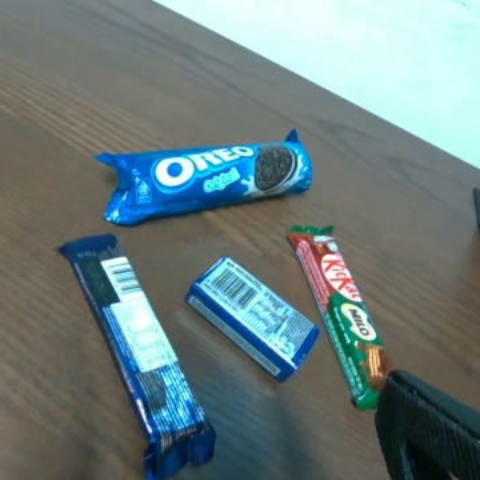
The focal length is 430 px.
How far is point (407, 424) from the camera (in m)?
0.084
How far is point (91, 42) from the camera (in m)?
0.464
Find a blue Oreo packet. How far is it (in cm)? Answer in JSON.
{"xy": [183, 180], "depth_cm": 29.8}
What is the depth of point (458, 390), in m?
0.294
